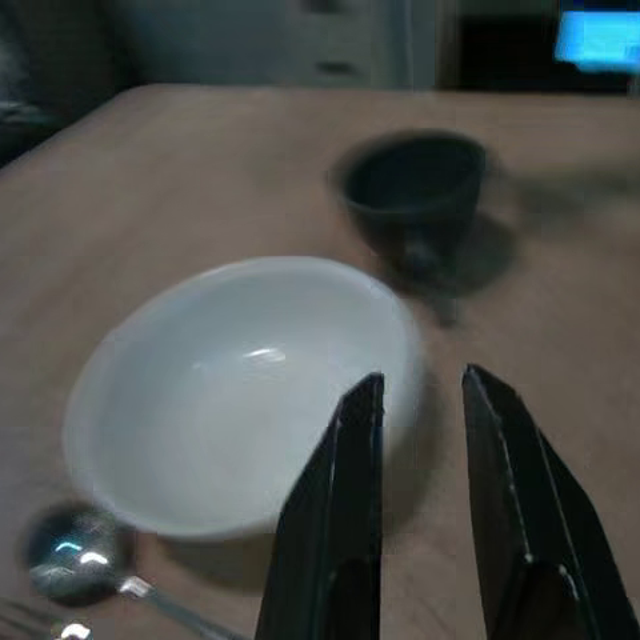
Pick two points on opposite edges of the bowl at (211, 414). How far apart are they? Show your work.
Physical size ≈ 16.7 cm
Opposite edges: (86, 495), (396, 296)
Size in pixels = √((396 − 86)² + (495 − 296)²) = 368 px
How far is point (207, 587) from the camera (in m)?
0.23
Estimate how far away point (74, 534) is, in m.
0.25
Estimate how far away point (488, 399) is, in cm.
8.9
